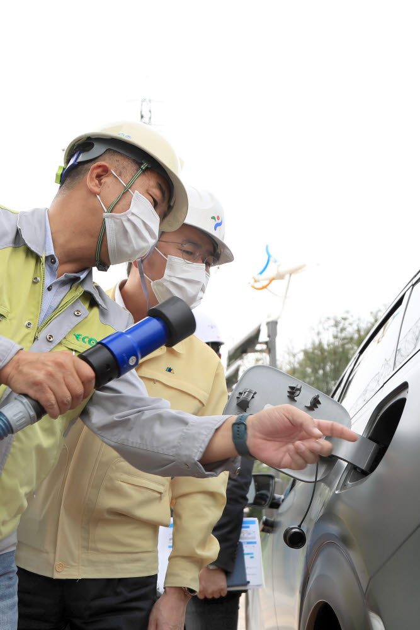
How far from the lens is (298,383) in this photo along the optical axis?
1.91m

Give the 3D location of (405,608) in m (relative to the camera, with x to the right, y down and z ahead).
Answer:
(0.36, 0.53, 1.16)

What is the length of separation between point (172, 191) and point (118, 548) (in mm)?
1256

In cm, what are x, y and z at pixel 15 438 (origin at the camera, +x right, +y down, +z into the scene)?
(-52, 33, 169)

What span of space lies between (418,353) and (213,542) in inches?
53.8

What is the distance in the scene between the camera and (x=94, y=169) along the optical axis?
2.06m

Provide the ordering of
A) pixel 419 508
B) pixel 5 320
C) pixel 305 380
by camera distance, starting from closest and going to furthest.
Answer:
pixel 419 508 < pixel 5 320 < pixel 305 380

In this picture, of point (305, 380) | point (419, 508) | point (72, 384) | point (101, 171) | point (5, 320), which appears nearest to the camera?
point (419, 508)

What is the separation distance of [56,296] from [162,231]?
115 centimetres

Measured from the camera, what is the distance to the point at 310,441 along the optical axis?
1.60m

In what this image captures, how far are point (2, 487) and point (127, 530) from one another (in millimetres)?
652

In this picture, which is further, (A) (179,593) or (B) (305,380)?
(B) (305,380)

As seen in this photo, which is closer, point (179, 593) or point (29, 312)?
point (29, 312)

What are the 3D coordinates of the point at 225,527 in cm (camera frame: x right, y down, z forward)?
(8, 107, 321)

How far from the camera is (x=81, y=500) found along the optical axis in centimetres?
217

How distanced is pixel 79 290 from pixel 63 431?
43 cm

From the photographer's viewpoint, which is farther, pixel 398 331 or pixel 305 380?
pixel 305 380

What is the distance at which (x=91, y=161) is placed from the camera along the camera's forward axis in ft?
6.95

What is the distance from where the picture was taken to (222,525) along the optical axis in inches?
126

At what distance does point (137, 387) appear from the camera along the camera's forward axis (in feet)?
6.51

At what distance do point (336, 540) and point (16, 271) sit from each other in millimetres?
1118

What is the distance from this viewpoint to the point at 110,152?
6.97 ft

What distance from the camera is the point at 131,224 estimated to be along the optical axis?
6.63 ft
